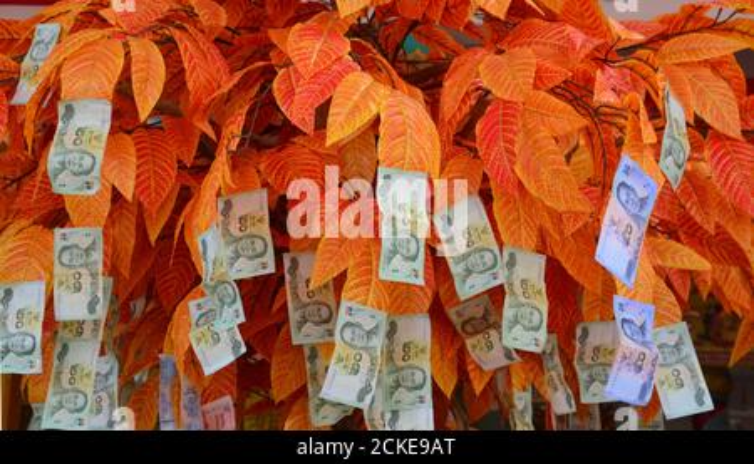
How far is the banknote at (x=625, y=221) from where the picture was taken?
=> I'd estimate 2.32 meters.
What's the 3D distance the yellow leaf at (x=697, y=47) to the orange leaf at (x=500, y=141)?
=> roughly 0.33 meters
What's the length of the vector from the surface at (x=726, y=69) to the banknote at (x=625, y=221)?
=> Roughly 0.43 meters in a straight line.
